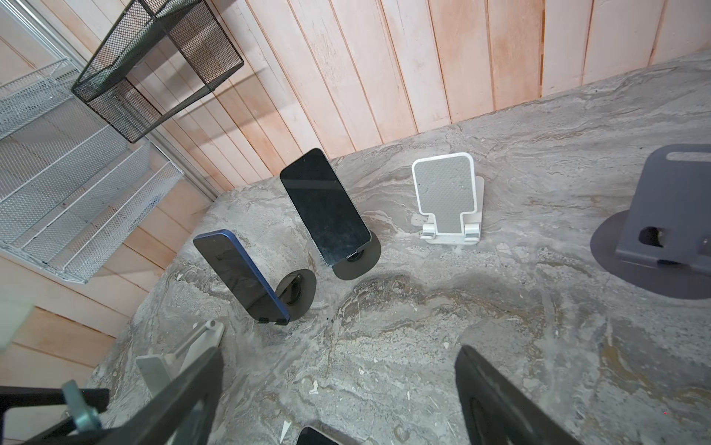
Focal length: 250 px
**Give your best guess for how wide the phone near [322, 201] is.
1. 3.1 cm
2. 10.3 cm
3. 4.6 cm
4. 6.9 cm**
4

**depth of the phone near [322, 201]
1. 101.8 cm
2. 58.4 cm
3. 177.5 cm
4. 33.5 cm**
4

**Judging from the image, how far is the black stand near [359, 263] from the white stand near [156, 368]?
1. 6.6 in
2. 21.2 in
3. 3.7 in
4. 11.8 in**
4

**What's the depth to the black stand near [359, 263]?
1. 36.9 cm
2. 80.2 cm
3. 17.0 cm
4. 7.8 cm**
1

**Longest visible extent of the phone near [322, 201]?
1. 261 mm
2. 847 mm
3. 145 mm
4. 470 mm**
3

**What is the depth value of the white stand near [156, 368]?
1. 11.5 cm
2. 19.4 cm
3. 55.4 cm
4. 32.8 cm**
4

